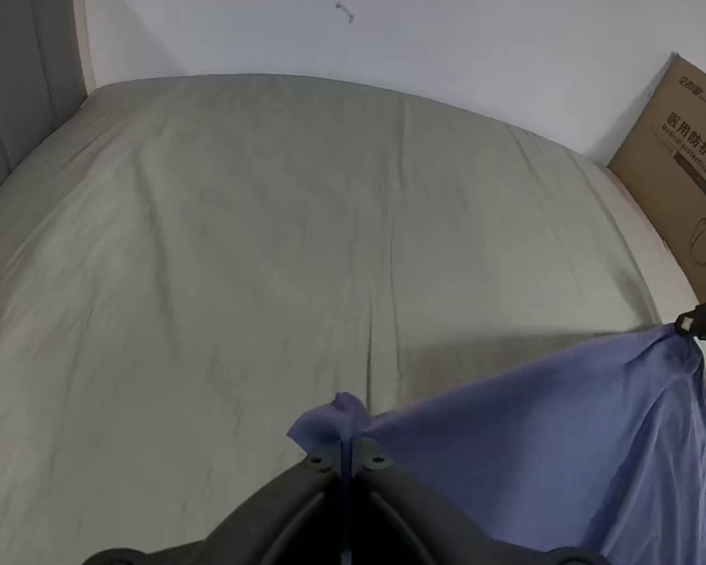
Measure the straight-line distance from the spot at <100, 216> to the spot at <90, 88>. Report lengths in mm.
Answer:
555
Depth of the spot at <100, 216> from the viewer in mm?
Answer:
292
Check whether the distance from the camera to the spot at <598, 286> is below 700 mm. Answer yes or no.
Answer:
Yes
